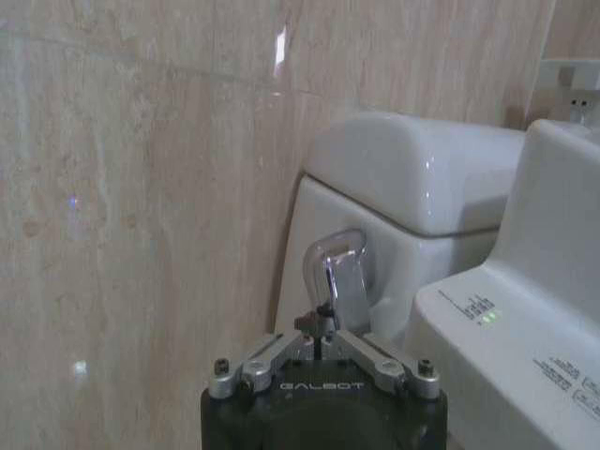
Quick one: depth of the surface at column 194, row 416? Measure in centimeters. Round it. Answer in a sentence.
Measured from the camera, the surface at column 194, row 416 is 34 centimeters away.
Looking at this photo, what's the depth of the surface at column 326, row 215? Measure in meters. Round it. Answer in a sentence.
Relative to the camera, the surface at column 326, row 215 sits at a depth of 0.30 meters.
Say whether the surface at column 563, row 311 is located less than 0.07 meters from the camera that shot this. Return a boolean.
false
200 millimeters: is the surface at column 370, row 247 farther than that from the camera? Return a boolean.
true
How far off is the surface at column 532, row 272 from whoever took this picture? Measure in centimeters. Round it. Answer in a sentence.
The distance between the lens and the surface at column 532, row 272 is 18 centimeters.
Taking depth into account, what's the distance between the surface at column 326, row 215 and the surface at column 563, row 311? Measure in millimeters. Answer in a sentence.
The real-world distance between the surface at column 326, row 215 and the surface at column 563, row 311 is approximately 184 millimeters.
